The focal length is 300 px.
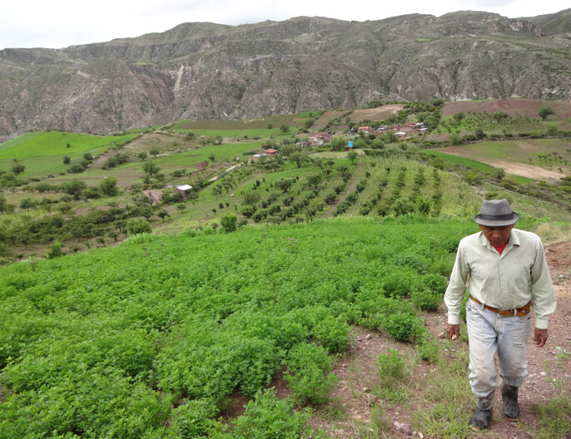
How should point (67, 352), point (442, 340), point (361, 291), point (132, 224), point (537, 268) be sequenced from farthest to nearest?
point (132, 224)
point (361, 291)
point (442, 340)
point (67, 352)
point (537, 268)

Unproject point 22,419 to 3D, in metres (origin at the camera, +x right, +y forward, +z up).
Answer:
(-3.57, 4.01, -2.71)

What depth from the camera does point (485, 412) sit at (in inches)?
163

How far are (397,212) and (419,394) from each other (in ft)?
120

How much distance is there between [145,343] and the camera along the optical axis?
5871 millimetres

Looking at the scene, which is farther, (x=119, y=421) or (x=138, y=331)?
(x=138, y=331)

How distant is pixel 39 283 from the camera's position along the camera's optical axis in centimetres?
1070

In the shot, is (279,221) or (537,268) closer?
(537,268)

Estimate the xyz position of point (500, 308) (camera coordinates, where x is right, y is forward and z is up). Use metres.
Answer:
(2.87, 3.95, -1.18)

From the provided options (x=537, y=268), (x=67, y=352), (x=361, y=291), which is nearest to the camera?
(x=537, y=268)

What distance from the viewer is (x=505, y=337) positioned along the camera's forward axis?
399 cm

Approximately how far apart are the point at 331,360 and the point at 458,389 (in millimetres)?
2105

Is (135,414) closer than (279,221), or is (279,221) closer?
(135,414)

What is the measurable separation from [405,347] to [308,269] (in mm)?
4141

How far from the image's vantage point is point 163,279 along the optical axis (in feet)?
34.1

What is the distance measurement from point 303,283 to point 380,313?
8.37ft

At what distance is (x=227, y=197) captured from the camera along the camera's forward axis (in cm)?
7044

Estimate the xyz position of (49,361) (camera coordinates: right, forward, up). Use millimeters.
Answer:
(-4310, 5398, -2592)

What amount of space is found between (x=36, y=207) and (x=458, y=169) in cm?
9666

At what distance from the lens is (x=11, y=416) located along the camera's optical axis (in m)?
4.28

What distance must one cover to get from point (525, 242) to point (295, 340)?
14.0 feet

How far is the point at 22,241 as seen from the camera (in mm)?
49750

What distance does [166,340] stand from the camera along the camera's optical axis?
21.3 ft
